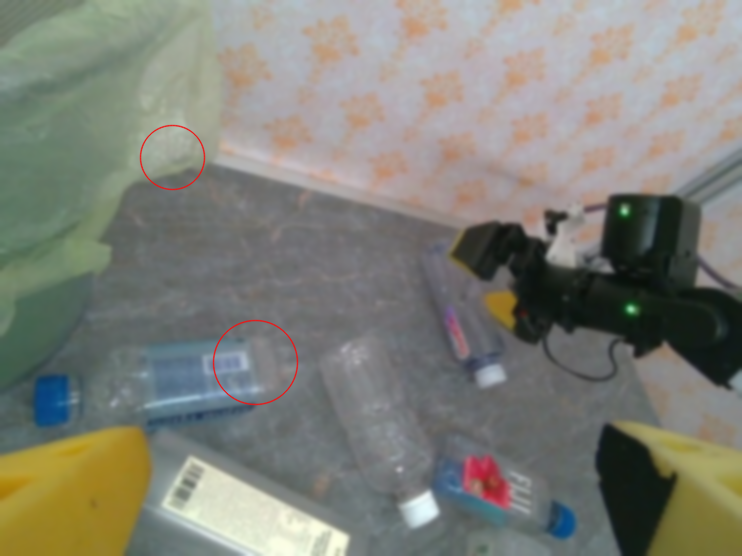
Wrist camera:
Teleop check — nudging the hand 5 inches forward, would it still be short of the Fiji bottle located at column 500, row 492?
yes
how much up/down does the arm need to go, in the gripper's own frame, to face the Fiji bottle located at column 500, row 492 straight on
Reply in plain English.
Looks like 10.9 inches down.
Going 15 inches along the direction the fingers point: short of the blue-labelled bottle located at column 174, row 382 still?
no
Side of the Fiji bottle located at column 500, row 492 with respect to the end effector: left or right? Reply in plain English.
It's right for the Fiji bottle located at column 500, row 492.
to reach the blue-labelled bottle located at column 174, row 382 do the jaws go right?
no
